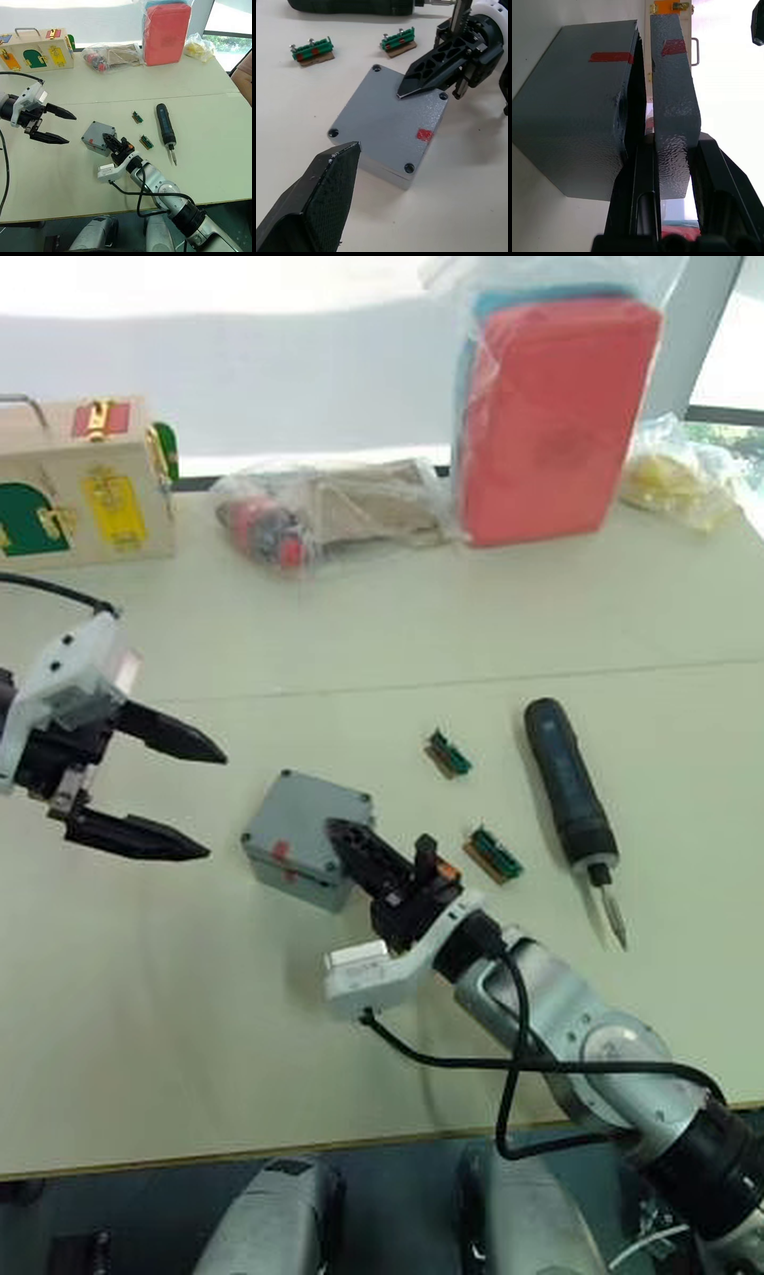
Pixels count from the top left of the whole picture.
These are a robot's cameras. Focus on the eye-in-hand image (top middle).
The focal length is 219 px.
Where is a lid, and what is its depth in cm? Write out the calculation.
Location: (390, 124)
Opposite edges: (346, 104), (429, 143)
Size in pixels = √((429 − 346)² + (143 − 104)²) = 92 px
Physical size ≈ 7.3 cm
Distance from the camera = focal length × physical size ÷ size in pixels = 219 × 7.3 ÷ 92 = 17.4 cm
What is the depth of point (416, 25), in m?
0.32
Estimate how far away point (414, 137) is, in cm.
16.5
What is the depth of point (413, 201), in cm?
20.3
